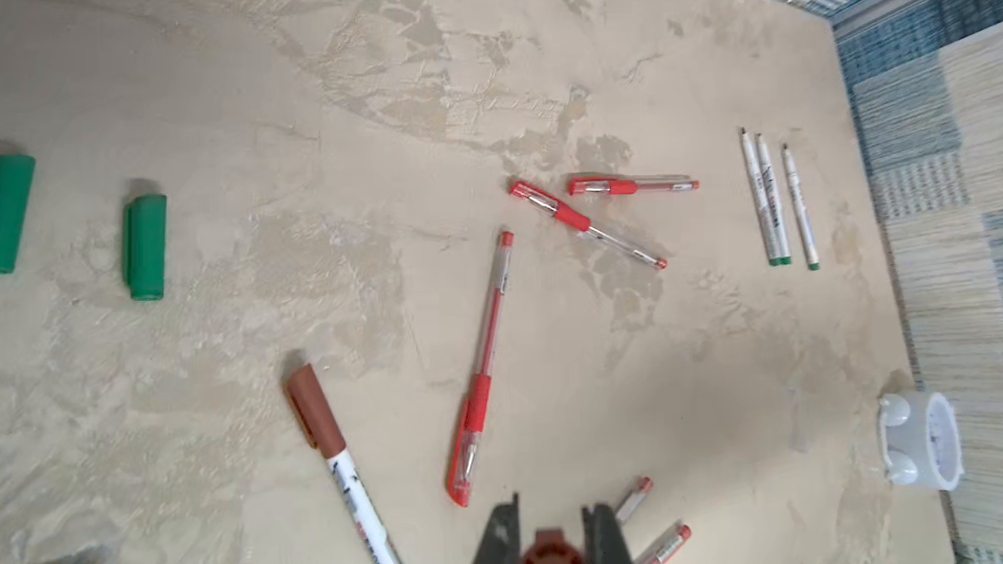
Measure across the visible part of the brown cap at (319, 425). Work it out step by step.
True size ≈ 4.1 cm
Opposite edges: (295, 372), (332, 455)
Size in the image = √((332 - 295)² + (455 - 372)²) = 91 px
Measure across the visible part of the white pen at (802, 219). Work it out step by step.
True size ≈ 13.9 cm
Opposite edges: (784, 143), (815, 270)
Size in the image = √((815 - 784)² + (270 - 143)²) = 131 px
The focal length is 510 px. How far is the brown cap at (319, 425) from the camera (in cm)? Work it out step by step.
Depth = focal length × true size / size in the image = 510 × 4.1 / 91 = 23.0 cm
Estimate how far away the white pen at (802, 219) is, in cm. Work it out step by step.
Depth = focal length × true size / size in the image = 510 × 13.9 / 131 = 54.1 cm
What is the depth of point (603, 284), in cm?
37.5
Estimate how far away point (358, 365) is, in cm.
26.3
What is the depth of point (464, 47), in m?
0.34
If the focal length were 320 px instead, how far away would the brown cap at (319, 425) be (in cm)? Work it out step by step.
Depth = focal length × true size / size in the image = 320 × 4.1 / 91 = 14.4 cm
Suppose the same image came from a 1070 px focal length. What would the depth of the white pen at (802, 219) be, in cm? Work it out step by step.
Depth = focal length × true size / size in the image = 1070 × 13.9 / 131 = 113.5 cm
